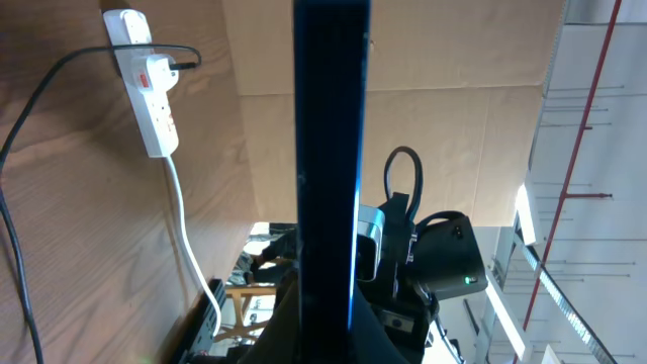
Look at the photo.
> What is the distance between the camera and pixel <40, 250>?
approximately 33.2 cm
> Which one is closer up, pixel <492, 140> or pixel <573, 342>?
pixel <492, 140>
> Between pixel <516, 31> and pixel <84, 236>, what's closest to the camera?
pixel <84, 236>
> If I drew a straight line from pixel <356, 342> to pixel <492, 140>, how long would it be?
approximately 91.9 cm
> distance pixel <84, 236> and pixel <573, 342>
approximately 472.7 cm
